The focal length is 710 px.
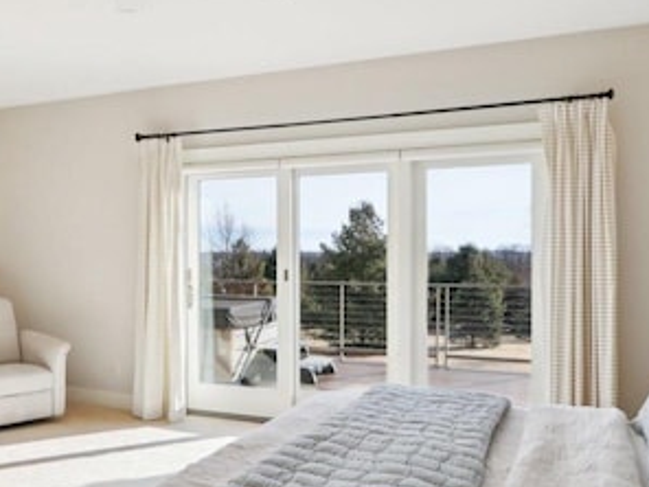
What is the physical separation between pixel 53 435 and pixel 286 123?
2767mm

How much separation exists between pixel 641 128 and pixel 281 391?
2.94m

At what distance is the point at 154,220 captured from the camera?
17.8ft

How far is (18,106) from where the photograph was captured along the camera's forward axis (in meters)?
6.01

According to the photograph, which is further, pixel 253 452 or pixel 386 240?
pixel 386 240

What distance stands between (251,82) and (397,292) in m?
1.90

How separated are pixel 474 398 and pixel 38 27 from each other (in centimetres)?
314

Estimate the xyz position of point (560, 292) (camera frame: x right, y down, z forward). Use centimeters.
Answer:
(137, 29, 439)

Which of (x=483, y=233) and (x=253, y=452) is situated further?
(x=483, y=233)

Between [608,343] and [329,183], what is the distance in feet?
6.85

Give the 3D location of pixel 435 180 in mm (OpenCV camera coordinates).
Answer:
(730, -424, 4948)

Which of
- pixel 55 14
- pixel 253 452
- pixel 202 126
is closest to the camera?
pixel 253 452

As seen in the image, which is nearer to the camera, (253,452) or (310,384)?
(253,452)

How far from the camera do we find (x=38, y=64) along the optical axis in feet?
15.7

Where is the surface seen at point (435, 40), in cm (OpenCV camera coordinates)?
(67, -127, 456)

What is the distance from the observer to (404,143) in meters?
4.87

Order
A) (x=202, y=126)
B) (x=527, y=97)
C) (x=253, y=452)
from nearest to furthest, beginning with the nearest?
(x=253, y=452) → (x=527, y=97) → (x=202, y=126)

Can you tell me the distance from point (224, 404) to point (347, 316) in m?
1.23

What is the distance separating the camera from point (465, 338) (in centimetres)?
488

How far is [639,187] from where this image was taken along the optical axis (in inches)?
173

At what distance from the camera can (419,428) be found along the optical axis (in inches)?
94.4

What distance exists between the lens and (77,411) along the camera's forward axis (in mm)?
5538

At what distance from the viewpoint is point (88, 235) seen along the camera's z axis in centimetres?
580
